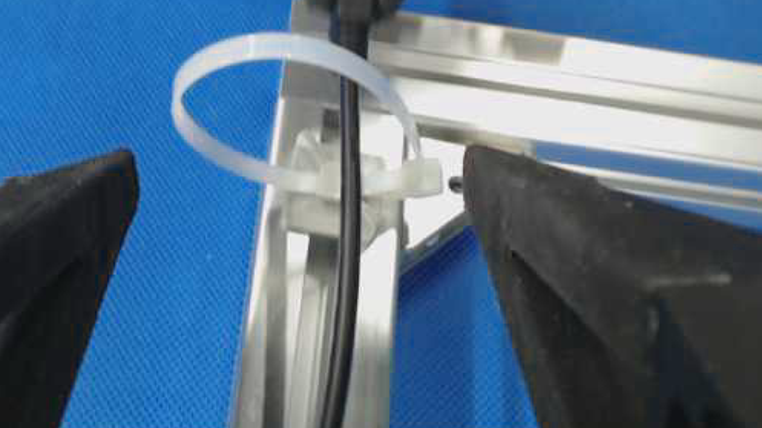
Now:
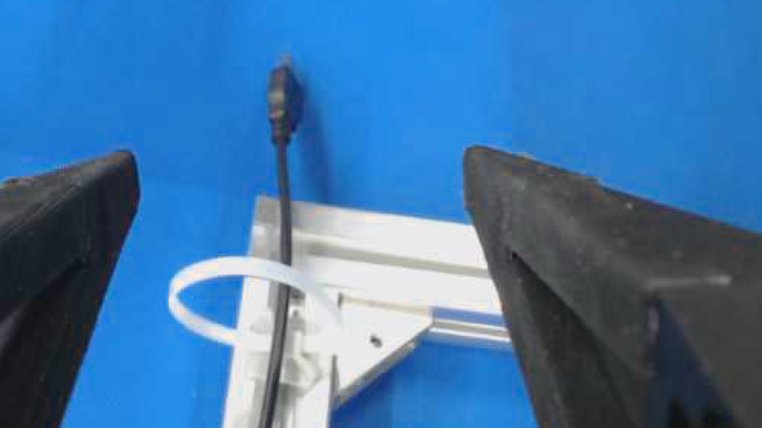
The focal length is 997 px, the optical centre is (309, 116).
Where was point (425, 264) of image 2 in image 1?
[525, 89]
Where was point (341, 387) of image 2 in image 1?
[410, 246]
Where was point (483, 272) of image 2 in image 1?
[604, 100]
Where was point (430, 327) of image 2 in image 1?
hidden
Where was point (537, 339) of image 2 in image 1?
on the gripper
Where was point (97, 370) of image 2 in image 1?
hidden
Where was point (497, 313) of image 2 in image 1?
[625, 153]
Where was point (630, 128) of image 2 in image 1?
out of view
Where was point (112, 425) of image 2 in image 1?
hidden
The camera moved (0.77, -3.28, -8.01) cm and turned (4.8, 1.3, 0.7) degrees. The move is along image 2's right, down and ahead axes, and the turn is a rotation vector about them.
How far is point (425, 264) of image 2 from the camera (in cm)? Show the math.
In image 1: (525, 89)
Lens distortion: small
Without the rotation = (525, 89) rotated by (-4.8, -1.3, -0.7) degrees = (502, 170)
Disparity in y = 170 - 264 = -94 px
Pixels from centre = 170 - 116 = 54 px
Depth = (focal length · move down - pixels from centre · move ahead) / disparity = (997 · (-3.28) - 54 · (-8.01)) / (-94) = (-3270.16 - (-432.54)) / (-94) = -2837.62 / (-94) = 30.2 cm
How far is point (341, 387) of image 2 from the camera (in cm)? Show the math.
In image 1: (410, 246)
Lens distortion: small
Without the rotation = (410, 246) rotated by (-4.8, -1.3, -0.7) degrees = (391, 331)
Disparity in y = 331 - 387 = -56 px
Pixels from centre = 331 - 116 = 215 px
Depth = (focal length · move down - pixels from centre · move ahead) / disparity = (997 · (-3.28) - 215 · (-8.01)) / (-56) = (-3270.16 - (-1722.15)) / (-56) = -1548.01 / (-56) = 27.6 cm
